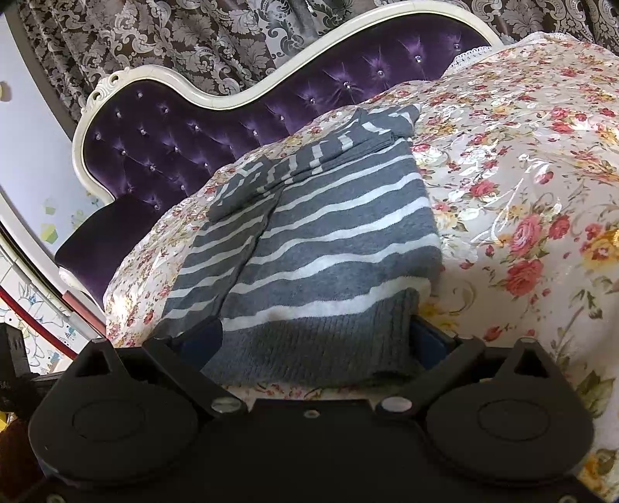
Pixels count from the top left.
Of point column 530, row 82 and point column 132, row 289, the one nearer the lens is point column 530, row 82.
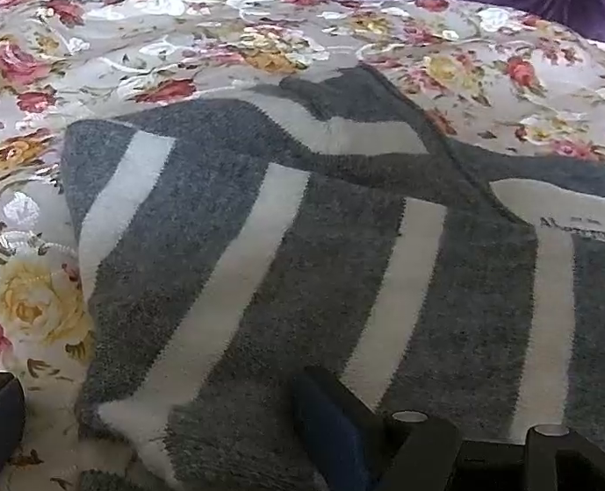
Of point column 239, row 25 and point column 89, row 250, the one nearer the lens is point column 89, row 250.
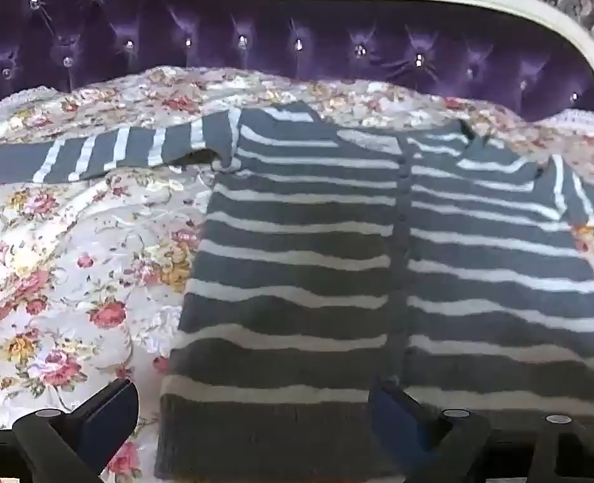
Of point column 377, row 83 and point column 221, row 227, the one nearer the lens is point column 221, row 227.
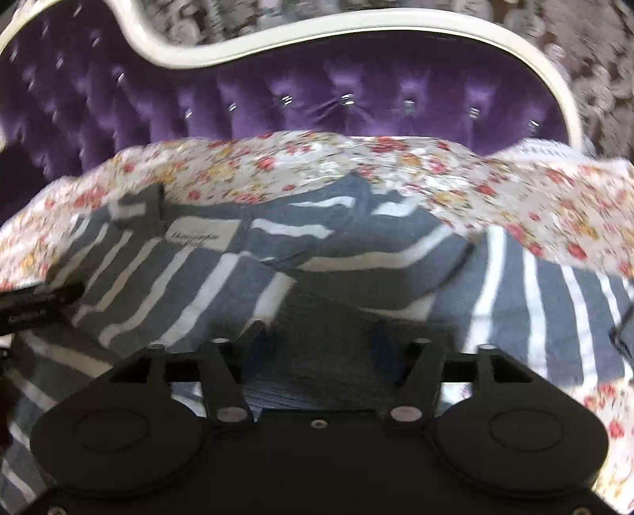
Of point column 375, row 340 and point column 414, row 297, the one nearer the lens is point column 375, row 340.
